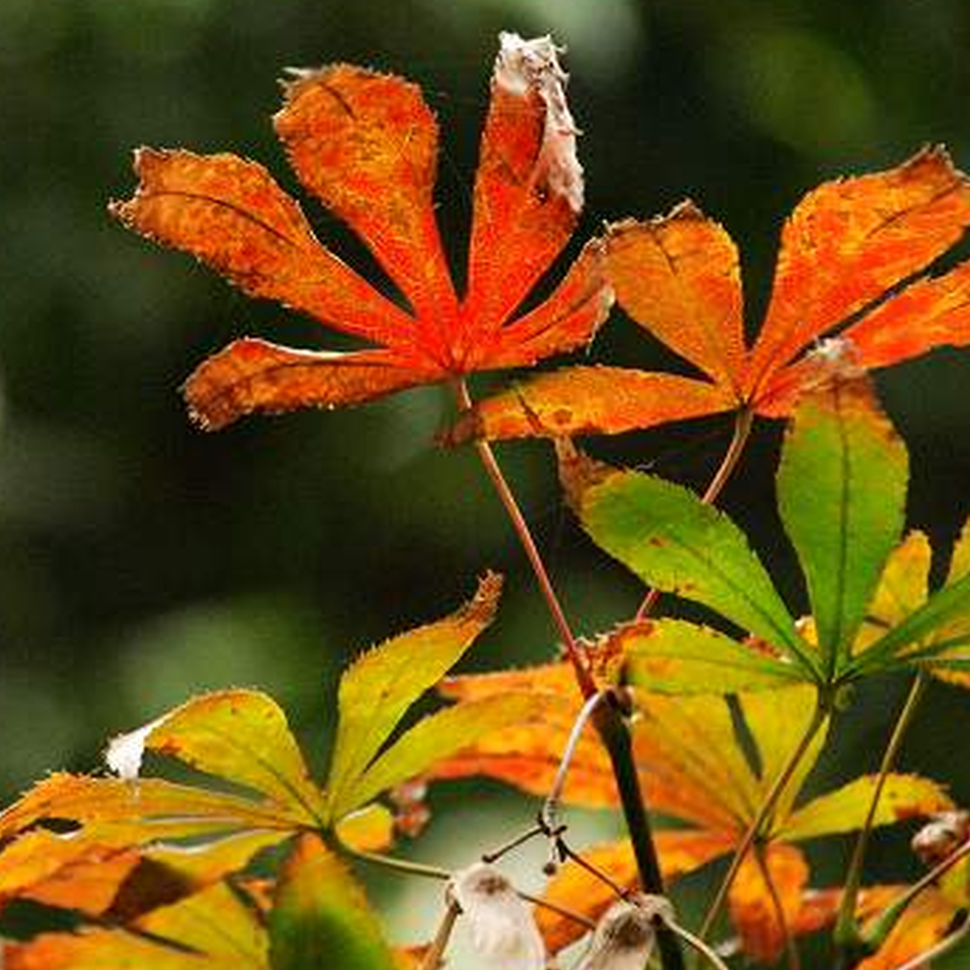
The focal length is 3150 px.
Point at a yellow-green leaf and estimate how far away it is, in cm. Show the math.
Position in the image: (841, 503)
Edge pixels: (838, 664), (844, 376)
Span in pixels = √((844 - 838)² + (664 - 376)²) = 288 px
True span ≈ 3.5 cm
Depth = focal length · true span / span in pixels = 3150 · 3.5 / 288 = 38.3 cm
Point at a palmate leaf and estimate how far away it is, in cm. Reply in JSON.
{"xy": [218, 827], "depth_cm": 40.9}
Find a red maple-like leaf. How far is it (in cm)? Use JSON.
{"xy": [799, 311], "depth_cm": 39.1}
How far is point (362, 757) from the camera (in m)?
0.399
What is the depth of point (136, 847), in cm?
40.9
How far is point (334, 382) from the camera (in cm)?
39.9
